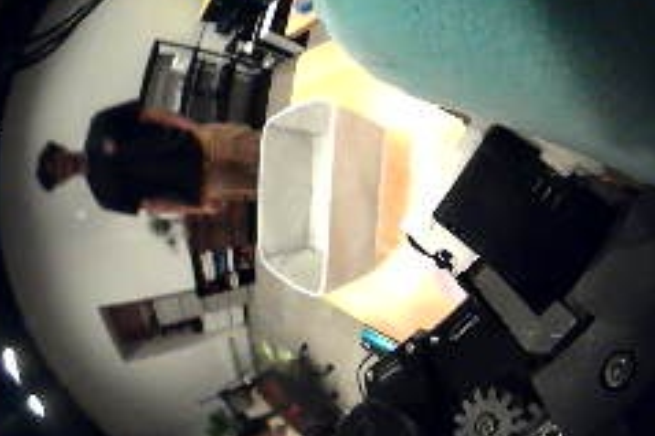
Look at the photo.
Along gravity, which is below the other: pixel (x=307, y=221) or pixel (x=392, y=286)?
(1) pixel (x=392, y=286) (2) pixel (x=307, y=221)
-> 1
